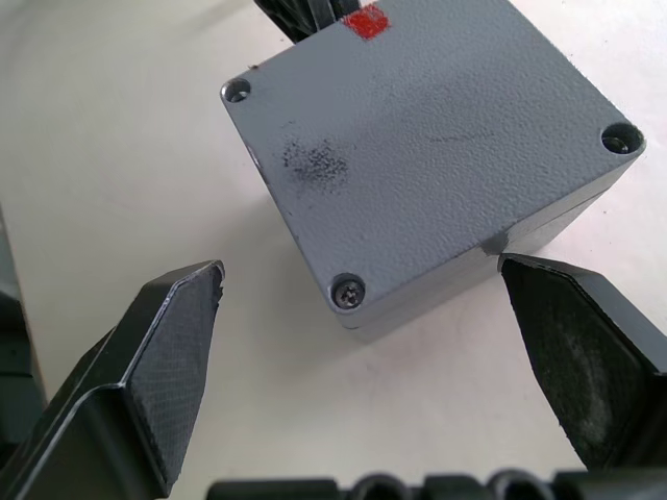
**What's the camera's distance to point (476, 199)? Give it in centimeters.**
8.7 cm, roughly.

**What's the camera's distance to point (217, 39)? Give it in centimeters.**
19.7 cm, roughly.

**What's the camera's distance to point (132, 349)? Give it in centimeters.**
6.2 cm, roughly.

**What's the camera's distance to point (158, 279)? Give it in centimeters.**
8.4 cm, roughly.

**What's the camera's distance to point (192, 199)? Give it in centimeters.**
16.5 cm, roughly.

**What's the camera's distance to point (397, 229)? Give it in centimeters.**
9.0 cm, roughly.

